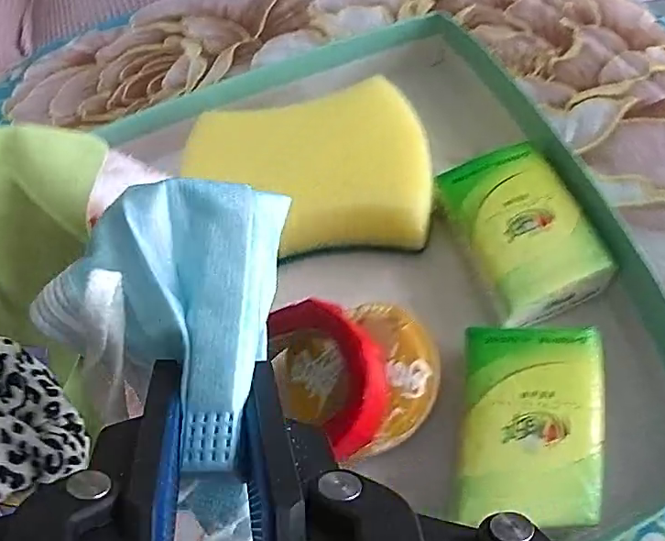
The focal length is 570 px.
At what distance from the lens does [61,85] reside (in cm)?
32.2

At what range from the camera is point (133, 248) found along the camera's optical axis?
0.118 metres

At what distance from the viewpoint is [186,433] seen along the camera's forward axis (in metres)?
0.106

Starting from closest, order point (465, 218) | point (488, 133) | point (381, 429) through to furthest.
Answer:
1. point (381, 429)
2. point (465, 218)
3. point (488, 133)

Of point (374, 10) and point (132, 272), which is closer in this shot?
point (132, 272)

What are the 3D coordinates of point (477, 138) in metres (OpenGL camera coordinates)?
(0.066, 0.056, -0.240)

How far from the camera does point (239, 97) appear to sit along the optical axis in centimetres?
25.6

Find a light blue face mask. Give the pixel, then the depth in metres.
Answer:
[185, 260], 0.118 metres

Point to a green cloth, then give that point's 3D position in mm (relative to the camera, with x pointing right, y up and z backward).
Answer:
[11, 224], at (-106, 15, -165)

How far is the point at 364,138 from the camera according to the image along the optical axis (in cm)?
21.2

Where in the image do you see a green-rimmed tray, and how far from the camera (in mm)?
(626, 243), 179 mm

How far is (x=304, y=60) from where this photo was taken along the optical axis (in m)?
0.253

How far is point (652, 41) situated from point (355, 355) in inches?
9.55

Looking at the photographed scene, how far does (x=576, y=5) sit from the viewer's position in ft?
0.918

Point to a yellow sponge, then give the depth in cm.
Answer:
(313,169), 20.9 cm

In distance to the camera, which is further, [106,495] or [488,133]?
[488,133]

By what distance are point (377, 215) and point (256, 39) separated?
0.172 m

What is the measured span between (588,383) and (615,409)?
0.027 m

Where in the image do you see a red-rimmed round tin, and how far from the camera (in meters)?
(319, 369), 0.184 meters

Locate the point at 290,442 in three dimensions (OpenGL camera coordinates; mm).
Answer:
(-6, -29, -93)

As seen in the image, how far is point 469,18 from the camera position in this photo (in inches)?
11.36

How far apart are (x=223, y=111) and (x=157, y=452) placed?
17.8 cm
